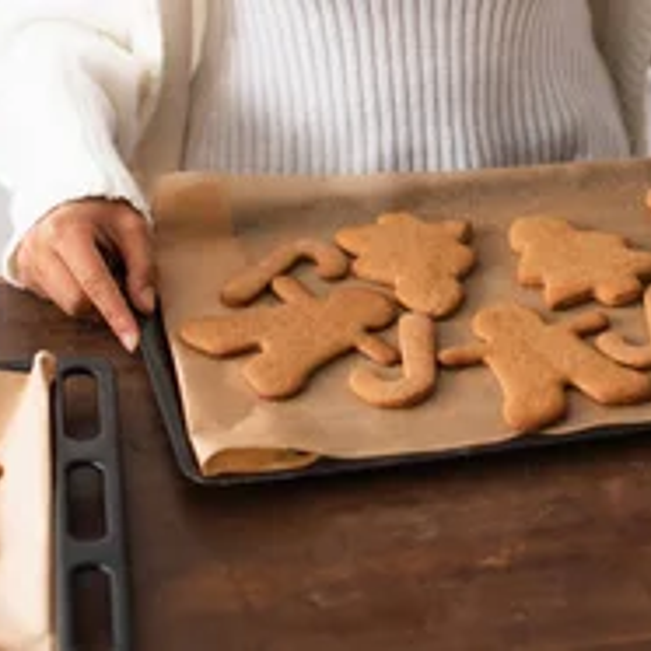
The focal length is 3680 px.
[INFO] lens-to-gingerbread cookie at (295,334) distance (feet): 6.5
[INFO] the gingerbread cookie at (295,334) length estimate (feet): 0.4
